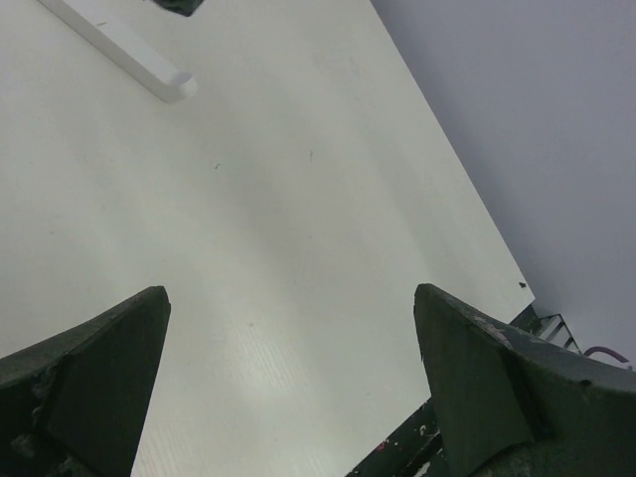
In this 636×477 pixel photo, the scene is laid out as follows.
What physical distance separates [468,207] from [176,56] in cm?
50.6

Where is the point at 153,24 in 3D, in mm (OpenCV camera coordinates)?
(-175, -227, 444)

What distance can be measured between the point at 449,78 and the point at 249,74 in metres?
0.453

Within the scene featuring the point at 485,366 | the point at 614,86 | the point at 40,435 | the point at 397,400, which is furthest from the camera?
the point at 614,86

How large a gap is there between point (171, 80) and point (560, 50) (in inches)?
23.94

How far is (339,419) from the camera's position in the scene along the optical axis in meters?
0.389

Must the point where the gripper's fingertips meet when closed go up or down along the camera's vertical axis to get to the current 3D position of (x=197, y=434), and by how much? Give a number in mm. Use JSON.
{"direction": "down", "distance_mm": 123}

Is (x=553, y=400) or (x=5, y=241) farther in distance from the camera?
(x=5, y=241)

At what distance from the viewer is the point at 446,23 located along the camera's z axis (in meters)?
0.791

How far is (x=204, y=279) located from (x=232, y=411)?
0.109 metres

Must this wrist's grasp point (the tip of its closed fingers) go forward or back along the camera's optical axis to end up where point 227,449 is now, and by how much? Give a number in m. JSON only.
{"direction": "forward", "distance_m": 0.164}

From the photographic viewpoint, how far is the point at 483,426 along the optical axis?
0.098 meters

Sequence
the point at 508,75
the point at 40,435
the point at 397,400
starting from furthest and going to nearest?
the point at 508,75
the point at 397,400
the point at 40,435

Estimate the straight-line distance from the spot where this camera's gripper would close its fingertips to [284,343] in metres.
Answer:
0.248

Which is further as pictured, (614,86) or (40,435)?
(614,86)

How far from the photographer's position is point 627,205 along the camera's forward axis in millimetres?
669

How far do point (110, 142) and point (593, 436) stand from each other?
38.0cm

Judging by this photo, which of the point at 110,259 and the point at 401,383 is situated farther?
the point at 401,383

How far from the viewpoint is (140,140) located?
1.230 ft

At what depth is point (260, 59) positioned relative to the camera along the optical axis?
0.534 meters

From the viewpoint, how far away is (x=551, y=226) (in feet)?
2.448

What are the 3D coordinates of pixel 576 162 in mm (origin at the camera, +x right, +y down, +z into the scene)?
(412, -121, 701)

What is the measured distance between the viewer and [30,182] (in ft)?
0.986

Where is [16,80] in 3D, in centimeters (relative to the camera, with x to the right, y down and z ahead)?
(-23.9, -12.5, 32.5)

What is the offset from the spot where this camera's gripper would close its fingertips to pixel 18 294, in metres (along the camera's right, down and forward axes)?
(-0.186, 0.018, 0.119)

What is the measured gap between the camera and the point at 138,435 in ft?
0.383

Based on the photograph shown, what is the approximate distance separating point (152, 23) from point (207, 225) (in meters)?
0.236
